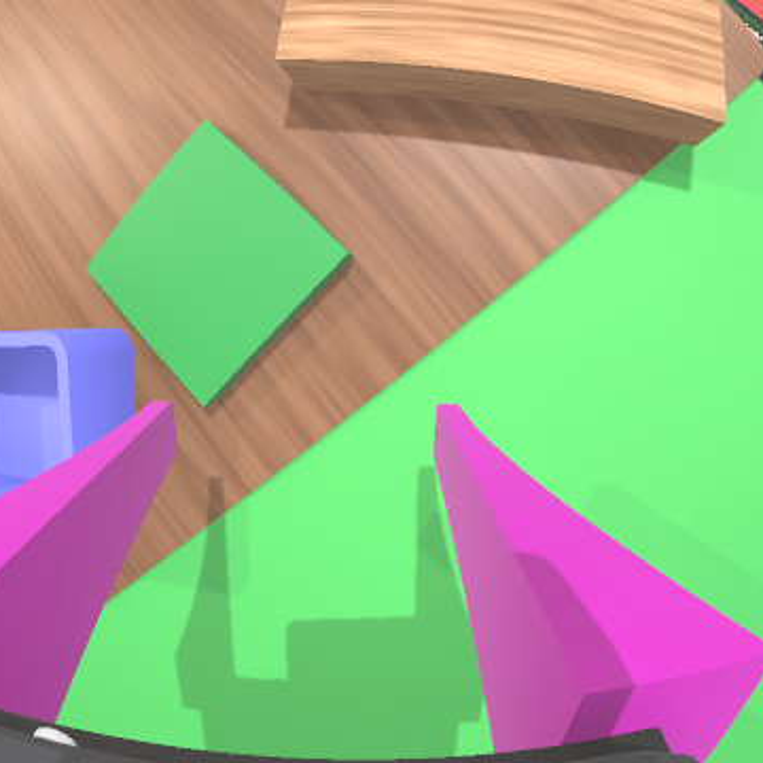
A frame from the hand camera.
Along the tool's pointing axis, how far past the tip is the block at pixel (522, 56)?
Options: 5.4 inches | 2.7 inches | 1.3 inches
1.3 inches
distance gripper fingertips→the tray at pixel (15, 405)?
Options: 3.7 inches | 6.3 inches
6.3 inches
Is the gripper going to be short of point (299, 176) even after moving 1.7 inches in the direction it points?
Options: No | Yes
Yes
